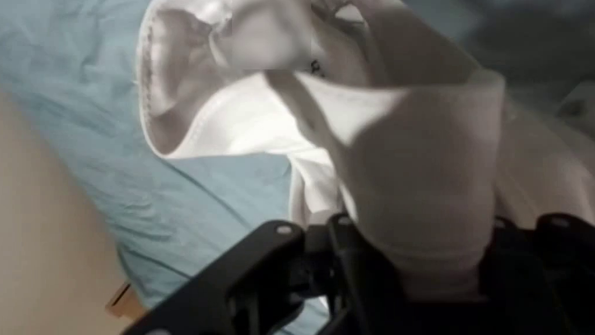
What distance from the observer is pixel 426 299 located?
0.098m

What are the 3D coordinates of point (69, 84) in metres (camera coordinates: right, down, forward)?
(-0.432, -0.157, 0.815)

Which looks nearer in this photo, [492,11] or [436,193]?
[436,193]

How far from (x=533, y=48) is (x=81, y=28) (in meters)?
0.621

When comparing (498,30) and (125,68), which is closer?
(498,30)

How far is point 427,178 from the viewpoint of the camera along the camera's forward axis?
10.8cm

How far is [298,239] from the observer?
0.396ft

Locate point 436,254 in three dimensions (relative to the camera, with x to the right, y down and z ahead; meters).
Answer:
(0.035, 0.022, 0.106)

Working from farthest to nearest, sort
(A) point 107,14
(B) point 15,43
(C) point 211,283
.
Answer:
(B) point 15,43 > (A) point 107,14 > (C) point 211,283

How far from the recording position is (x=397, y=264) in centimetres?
10.7

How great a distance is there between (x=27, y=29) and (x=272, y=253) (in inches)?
32.20

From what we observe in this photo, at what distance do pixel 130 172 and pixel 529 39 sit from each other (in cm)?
88.4

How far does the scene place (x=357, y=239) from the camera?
0.114 metres

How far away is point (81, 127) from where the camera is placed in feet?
3.100

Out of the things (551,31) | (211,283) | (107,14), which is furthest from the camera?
(107,14)

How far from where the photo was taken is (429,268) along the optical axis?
0.341 feet

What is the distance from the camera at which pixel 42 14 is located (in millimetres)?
678

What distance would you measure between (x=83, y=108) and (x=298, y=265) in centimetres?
87.3

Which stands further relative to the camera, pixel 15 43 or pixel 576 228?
pixel 15 43

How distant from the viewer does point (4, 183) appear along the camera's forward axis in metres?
1.445

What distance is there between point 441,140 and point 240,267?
5.9cm

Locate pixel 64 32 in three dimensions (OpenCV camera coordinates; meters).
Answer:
(-0.374, -0.216, 0.689)

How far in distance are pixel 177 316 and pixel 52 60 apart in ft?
2.739
